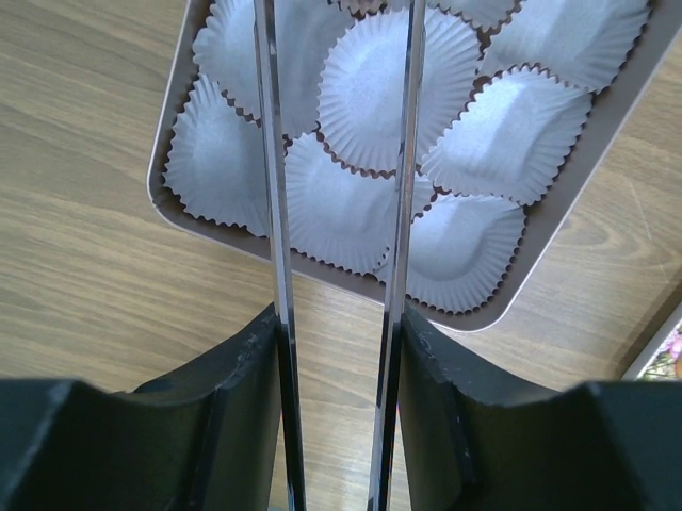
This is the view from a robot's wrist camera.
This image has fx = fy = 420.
Q1. How far away from the viewer does the spot at pixel (132, 332) sit, in metres?
A1. About 0.284 m.

Q2. Could you figure out which of the spot at pixel (142, 70) and the spot at pixel (216, 259) is farther away?
A2. That would be the spot at pixel (216, 259).

Q3. Can you measure the spot at pixel (411, 415) to the spot at pixel (90, 203), in metres?
A3. Estimated: 0.236 m.

Q4. What's the camera's distance to the spot at pixel (90, 203), in metres?
A4. That's 0.250 m.

Q5. Is it the spot at pixel (172, 166) or the spot at pixel (411, 415) that's farther from the camera?
A5. Probably the spot at pixel (172, 166).

Q6. Estimate how far from the lens the spot at pixel (525, 196) is. [metres]
A6. 0.217 m, roughly.

